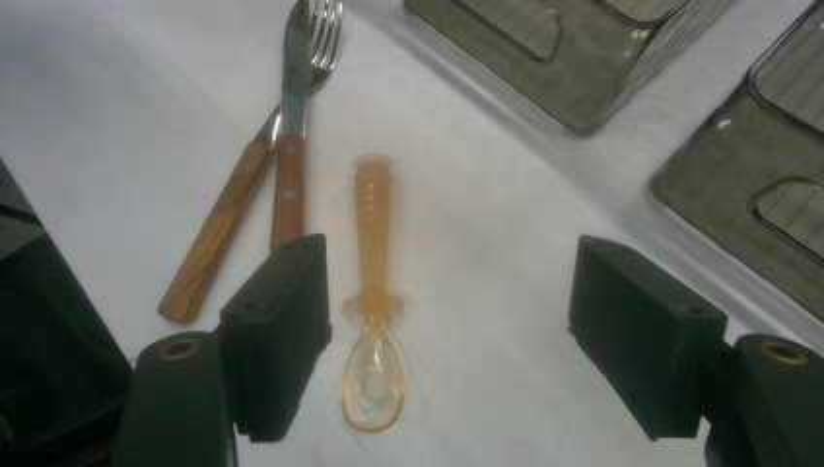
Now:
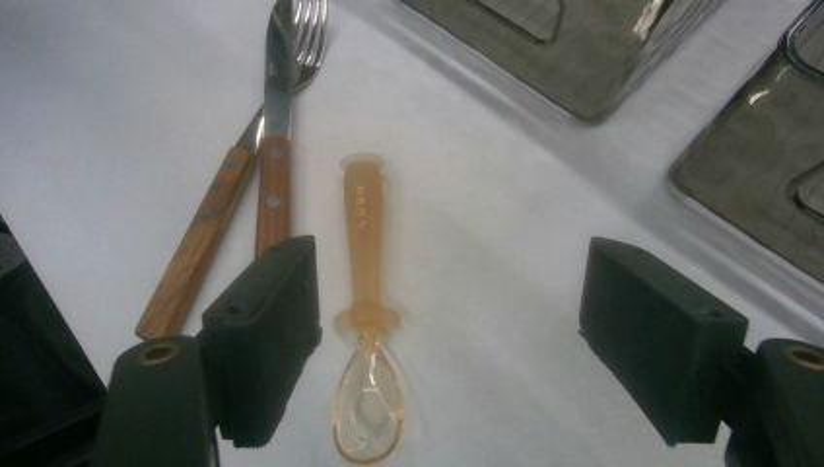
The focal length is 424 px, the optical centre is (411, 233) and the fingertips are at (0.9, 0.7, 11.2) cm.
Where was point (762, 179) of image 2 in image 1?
[729, 194]
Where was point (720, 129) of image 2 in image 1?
[693, 148]
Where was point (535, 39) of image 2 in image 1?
[535, 57]
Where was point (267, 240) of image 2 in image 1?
[282, 230]
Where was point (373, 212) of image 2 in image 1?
[382, 208]
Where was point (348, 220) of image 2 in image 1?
[358, 215]
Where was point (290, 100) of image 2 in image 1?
[305, 100]
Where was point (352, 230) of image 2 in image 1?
[362, 224]
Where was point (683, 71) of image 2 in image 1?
[666, 91]
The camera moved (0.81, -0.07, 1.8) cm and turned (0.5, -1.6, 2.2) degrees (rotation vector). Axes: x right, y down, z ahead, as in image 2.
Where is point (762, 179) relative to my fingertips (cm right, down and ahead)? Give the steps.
In image 1: (729, 194)
Lens distortion: small
Corrected for the turn = (729, 194) rotated by (-0.5, 1.6, -2.2) degrees = (746, 184)
Disparity in x = 746 - 762 = -16 px
Pixels from centre = 746 - 411 = 335 px
Depth = (focal length * move right - pixels from centre * move ahead) / disparity = (424 * 0.81 - 335 * 1.8) / (-16) = (343.44 - 603) / (-16) = -259.56 / (-16) = 16.2 cm
Right of the camera: about 13.6 cm
Down from the camera: about -2.1 cm
From the fingertips = (right, down, depth) - fingertips = (13.6, -2.1, 16.2) - (0.9, 0.7, 11.2) = (12.7, -2.8, 5.0) cm
Between the fingers? no
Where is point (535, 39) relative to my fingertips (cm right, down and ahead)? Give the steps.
In image 1: (535, 57)
Lens distortion: small
Corrected for the turn = (535, 57) rotated by (-0.5, 1.6, -2.2) degrees = (541, 55)
Disparity in y = 55 - 39 = 16 px
Pixels from centre = 55 - 233 = -178 px
Depth = (focal length * move down - pixels from centre * move ahead) / disparity = (424 * (-0.07) - (-178) * 1.8) / 16 = (-29.68 - (-320.4)) / 16 = 290.72 / 16 = 18.2 cm
Right of the camera = (x - centre x) * depth / focal length = (535 - 411) * 18.2 / 424 = 5.3 cm
Down from the camera = (y - centre y) * depth / focal length = (39 - 233) * 18.2 / 424 = -8.3 cm
From the fingertips = (right, down, depth) - fingertips = (5.3, -8.3, 18.2) - (0.9, 0.7, 11.2) = (4.4, -9.0, 7.0) cm
Between the fingers? no
